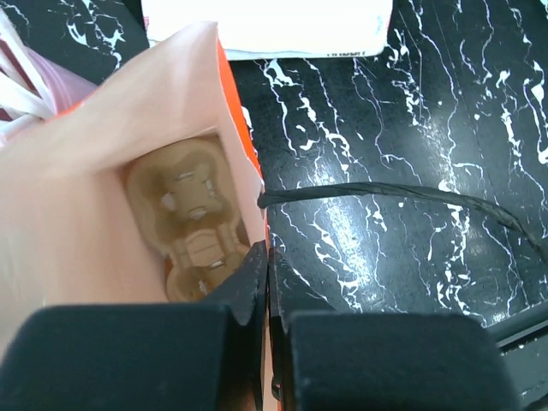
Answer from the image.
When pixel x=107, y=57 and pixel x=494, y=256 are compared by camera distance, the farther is pixel x=494, y=256.
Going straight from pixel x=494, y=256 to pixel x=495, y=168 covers 0.111 m.
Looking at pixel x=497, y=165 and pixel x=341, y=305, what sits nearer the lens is pixel x=341, y=305.
